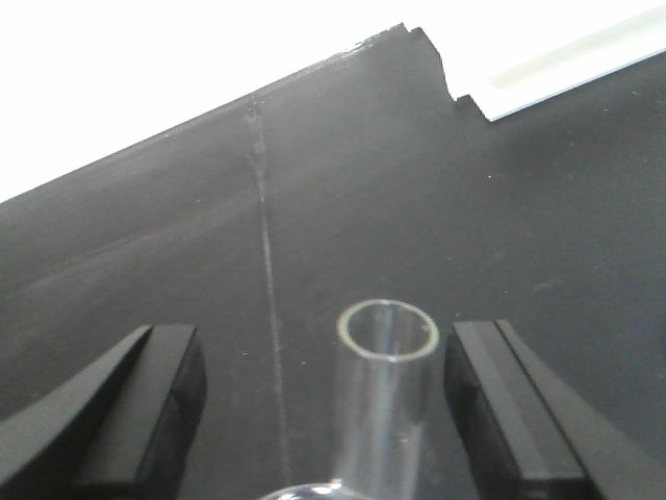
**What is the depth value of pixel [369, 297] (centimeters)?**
Looks like 31.0 cm.

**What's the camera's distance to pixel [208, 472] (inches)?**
Close to 10.7 in.

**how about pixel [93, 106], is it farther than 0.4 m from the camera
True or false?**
True

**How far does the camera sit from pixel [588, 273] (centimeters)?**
26.5 cm from the camera.

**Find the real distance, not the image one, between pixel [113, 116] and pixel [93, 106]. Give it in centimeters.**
roughly 2.2 cm

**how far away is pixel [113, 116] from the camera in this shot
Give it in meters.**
It's 0.554 m away.

